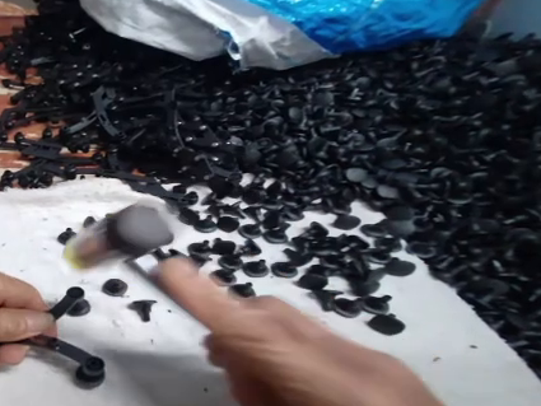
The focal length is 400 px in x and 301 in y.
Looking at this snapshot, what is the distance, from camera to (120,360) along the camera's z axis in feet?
0.70

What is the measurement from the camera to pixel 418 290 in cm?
33.3

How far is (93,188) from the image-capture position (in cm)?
29.9

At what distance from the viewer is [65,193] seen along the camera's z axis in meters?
0.29

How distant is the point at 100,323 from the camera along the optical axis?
22.5cm

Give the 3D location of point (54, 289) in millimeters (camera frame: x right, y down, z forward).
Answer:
(-124, 73, 228)

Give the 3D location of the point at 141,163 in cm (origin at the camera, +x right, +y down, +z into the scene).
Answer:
(-10.8, -5.2, 37.6)

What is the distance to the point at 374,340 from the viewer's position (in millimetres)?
290

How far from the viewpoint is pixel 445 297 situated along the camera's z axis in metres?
0.33

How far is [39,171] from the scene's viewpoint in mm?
321

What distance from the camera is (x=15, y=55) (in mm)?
458
